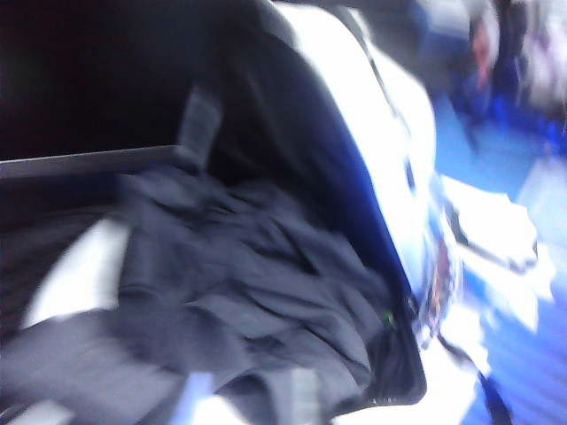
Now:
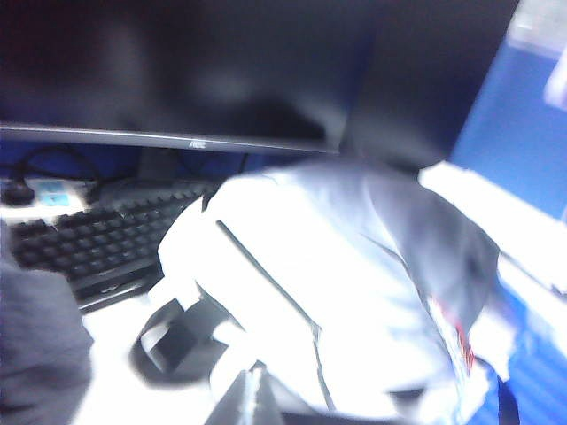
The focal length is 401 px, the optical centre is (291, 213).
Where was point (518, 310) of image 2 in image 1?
[477, 294]
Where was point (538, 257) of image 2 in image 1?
[486, 235]
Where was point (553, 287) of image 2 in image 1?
[510, 263]
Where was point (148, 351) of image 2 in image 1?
out of view
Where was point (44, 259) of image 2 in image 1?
out of view
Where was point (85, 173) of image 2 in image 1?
out of view
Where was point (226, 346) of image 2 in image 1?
out of view
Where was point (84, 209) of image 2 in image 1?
out of view
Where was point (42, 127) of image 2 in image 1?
out of view
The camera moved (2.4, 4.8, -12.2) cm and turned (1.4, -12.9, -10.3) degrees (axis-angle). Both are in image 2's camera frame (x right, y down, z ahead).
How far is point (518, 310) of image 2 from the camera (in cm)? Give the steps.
Match in image 1: (477, 294)
Lens distortion: small
Without the rotation = (477, 294) rotated by (-1.4, 12.9, 10.3) degrees = (581, 362)
Parallax in x = 581 − 518 = 63 px
Pixels from centre = 581 − 291 = 290 px
Depth = (focal length × move right − pixels from centre × move ahead) ÷ parallax = (401 × 2.4 − 290 × (-12.2)) ÷ 63 = (962.4 − (-3538)) ÷ 63 = 4500.4 ÷ 63 = 71.4 cm
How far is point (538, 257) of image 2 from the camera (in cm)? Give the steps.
Match in image 1: (486, 235)
Lens distortion: small
Without the rotation = (486, 235) rotated by (-1.4, 12.9, 10.3) degrees = (604, 298)
Parallax in x = 604 − 538 = 66 px
Pixels from centre = 604 − 291 = 313 px
Depth = (focal length × move right − pixels from centre × move ahead) ÷ parallax = (401 × 2.4 − 313 × (-12.2)) ÷ 66 = (962.4 − (-3818.6)) ÷ 66 = 4781 ÷ 66 = 72.4 cm
